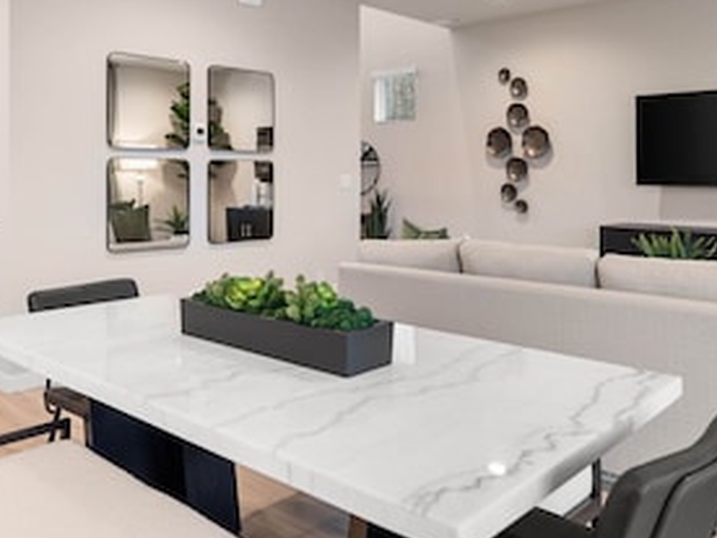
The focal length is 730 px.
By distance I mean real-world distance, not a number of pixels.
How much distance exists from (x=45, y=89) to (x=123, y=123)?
499mm

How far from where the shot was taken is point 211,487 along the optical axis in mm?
2214

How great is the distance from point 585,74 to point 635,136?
0.69 meters

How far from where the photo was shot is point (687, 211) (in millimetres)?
5641

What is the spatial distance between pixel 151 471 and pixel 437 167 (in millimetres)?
5275

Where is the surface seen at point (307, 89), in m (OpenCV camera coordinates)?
(-0.38, -1.35, 5.29)

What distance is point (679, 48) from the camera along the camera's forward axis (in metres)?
5.52

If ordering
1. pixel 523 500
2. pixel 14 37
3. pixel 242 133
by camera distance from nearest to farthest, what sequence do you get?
pixel 523 500 < pixel 14 37 < pixel 242 133

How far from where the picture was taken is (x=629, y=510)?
1.08m

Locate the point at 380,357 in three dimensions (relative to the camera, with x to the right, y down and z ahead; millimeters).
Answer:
(47, 189, 1675)

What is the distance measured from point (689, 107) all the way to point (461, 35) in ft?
7.46

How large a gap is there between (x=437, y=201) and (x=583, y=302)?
453cm

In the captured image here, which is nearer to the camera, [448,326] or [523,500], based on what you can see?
[523,500]

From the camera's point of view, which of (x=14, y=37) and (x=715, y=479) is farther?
(x=14, y=37)

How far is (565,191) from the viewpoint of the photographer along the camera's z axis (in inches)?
247

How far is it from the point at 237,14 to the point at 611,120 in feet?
10.4

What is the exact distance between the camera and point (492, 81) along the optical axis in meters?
6.65

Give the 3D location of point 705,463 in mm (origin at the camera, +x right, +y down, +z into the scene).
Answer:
(519, 284, 1154)

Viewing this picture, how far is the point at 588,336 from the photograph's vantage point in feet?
8.73

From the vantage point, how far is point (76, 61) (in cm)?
389

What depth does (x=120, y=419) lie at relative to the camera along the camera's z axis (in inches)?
85.5

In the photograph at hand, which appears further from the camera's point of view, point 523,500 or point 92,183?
point 92,183

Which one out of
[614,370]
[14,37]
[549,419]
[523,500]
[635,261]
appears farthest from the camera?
[14,37]
